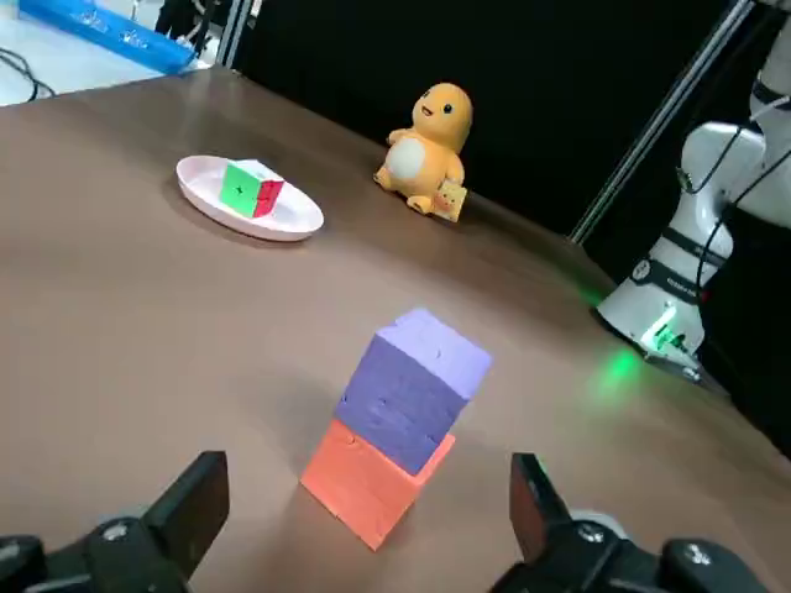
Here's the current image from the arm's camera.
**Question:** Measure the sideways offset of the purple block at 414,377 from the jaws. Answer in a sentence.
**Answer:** The side offset from the fingertips to the purple block at 414,377 works out to 1.5 cm right.

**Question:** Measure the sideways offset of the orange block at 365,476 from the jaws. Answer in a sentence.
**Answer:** The side offset from the fingertips to the orange block at 365,476 works out to 1.2 cm left.

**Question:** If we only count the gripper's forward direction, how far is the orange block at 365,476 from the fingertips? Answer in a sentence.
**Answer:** The fingertips would draw even with the orange block at 365,476 after a forward move of 11.3 cm.

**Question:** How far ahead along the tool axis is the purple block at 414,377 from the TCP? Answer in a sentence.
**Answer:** Moving straight along its axis, the tool tip reaches the level of the purple block at 414,377 after 9.3 cm.

